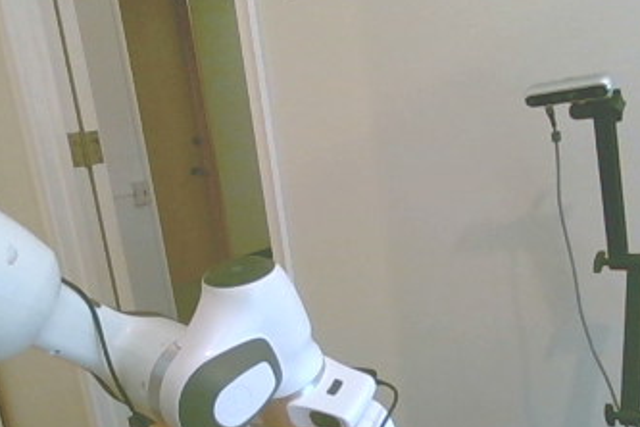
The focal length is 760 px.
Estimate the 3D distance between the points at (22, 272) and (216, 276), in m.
0.213
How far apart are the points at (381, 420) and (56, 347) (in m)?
0.318
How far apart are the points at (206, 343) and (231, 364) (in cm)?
3.0
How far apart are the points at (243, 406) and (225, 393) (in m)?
0.025
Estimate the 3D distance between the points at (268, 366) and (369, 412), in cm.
13.2
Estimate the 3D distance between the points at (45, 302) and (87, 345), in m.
0.165
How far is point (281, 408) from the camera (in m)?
0.755
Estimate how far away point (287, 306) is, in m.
0.711
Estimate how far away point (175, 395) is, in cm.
66.1
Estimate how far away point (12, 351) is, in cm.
54.3
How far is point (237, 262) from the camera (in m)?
0.723
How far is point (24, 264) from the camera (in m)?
0.520
